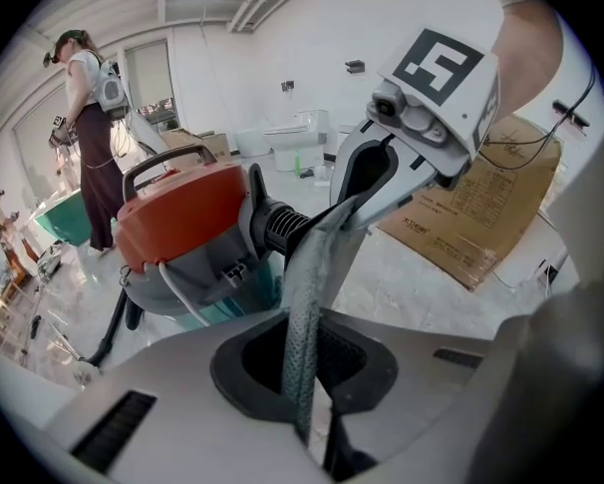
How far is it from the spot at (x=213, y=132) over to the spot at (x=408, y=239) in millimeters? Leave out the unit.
2780
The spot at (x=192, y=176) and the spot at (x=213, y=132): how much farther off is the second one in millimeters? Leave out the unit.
1665
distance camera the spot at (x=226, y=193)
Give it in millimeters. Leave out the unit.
153
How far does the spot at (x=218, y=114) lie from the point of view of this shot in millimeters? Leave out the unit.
1988
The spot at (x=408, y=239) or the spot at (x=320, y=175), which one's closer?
spot at (x=408, y=239)
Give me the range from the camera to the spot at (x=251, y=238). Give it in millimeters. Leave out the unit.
174
